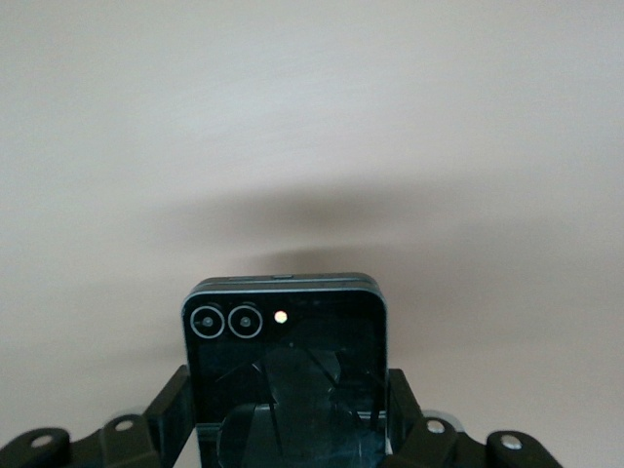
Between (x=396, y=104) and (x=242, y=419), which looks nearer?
(x=242, y=419)

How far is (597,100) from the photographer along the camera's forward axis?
23.0 cm

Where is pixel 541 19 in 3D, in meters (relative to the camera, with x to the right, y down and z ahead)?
(0.133, -0.128, 0.219)

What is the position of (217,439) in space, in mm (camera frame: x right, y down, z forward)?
(-38, 78, 145)

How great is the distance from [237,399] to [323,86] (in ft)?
0.574

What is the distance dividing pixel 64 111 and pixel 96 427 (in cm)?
21.3

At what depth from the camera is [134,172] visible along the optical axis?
0.230m

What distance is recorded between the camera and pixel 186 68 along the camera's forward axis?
0.718 feet

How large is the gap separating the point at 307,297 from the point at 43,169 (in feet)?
0.650

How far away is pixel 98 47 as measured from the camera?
0.215 metres

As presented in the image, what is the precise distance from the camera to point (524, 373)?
0.876 feet

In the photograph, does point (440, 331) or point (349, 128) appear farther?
point (440, 331)

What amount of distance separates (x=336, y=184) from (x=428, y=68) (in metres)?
0.087

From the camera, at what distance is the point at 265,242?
242 millimetres

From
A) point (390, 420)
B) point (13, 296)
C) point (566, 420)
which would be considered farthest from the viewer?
point (566, 420)

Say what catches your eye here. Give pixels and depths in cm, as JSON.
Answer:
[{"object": "small squarish black phone", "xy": [283, 362], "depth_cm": 13.8}]

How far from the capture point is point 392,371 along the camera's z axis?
145mm

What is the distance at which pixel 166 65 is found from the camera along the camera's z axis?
8.59 inches
